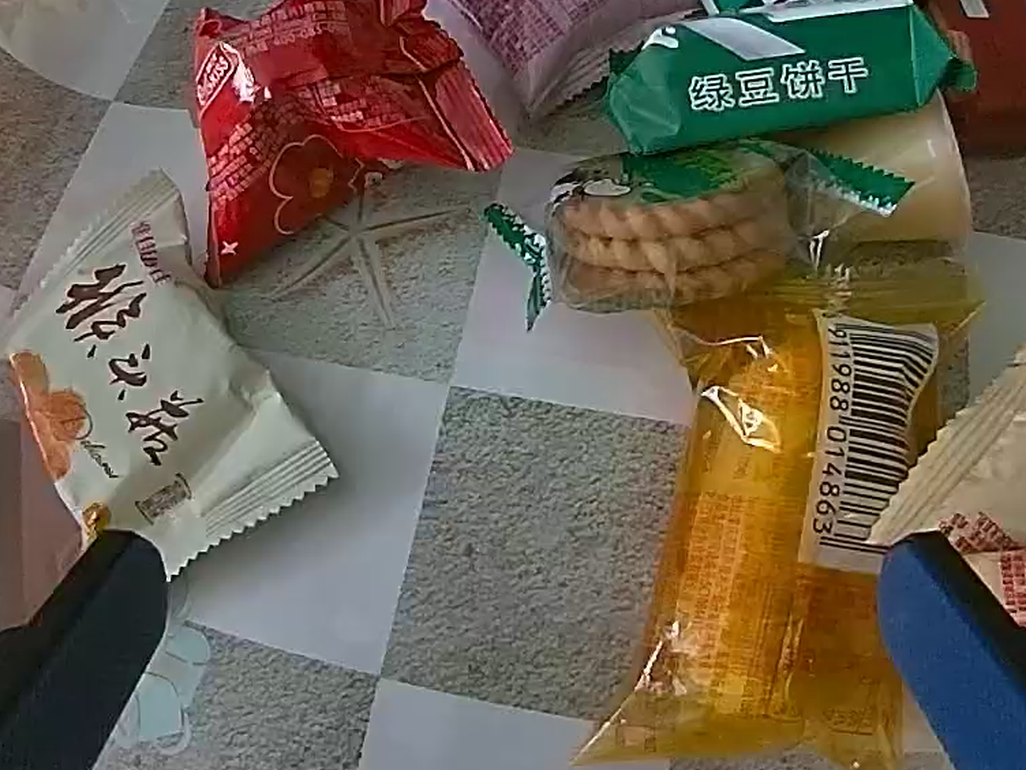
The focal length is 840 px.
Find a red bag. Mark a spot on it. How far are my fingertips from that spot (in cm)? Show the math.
Where the fingertips would meet: at (516, 518), depth: about 13.1 cm
Red bag: at (319, 97), depth: about 16.9 cm
Forward = object depth - fingertip depth = 16.9 - 13.1 = 3.8 cm
Right of the fingertips: about -4.1 cm
Down from the fingertips: about -7.7 cm
Distance = sqrt(forward^2 + right^2 + down^2) = sqrt(3.8^2 + (-4.1)^2 + (-7.7)^2) = 9.5 cm
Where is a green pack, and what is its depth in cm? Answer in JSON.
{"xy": [777, 78], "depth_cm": 17.1}
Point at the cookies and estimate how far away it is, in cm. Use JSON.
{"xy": [673, 234], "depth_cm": 15.8}
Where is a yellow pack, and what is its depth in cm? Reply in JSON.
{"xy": [761, 533], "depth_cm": 13.1}
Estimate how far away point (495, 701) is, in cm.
15.8
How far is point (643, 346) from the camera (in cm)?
19.1
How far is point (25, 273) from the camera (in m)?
0.202
